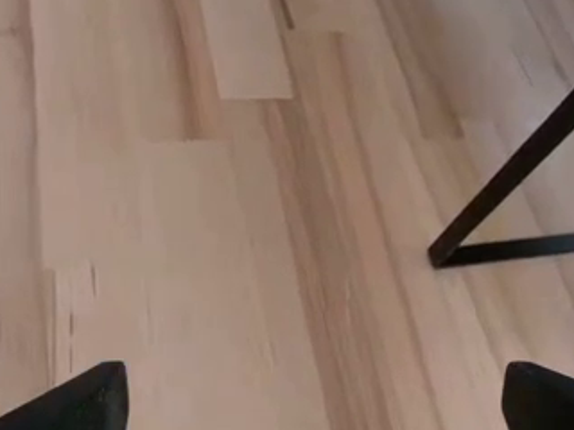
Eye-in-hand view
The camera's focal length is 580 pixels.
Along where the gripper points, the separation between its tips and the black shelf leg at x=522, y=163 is 12.4 cm.
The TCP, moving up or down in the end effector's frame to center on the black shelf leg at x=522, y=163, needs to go 2.2 cm up.
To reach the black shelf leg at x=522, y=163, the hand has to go right.
